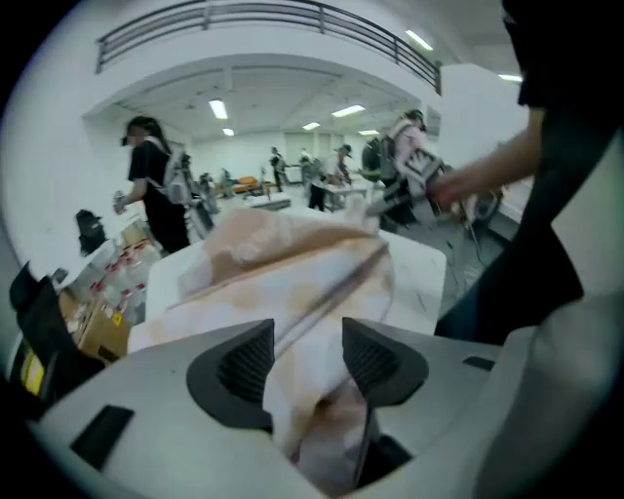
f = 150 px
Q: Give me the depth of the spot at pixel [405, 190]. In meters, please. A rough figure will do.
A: 0.27 m
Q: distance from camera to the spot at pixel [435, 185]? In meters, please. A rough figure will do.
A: 0.23 m
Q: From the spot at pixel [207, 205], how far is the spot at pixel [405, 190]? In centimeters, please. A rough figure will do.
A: 512 cm
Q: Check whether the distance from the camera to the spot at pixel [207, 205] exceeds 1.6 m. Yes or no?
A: yes
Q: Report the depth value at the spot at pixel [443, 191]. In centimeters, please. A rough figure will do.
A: 23 cm
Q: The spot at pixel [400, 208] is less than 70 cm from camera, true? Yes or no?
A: yes
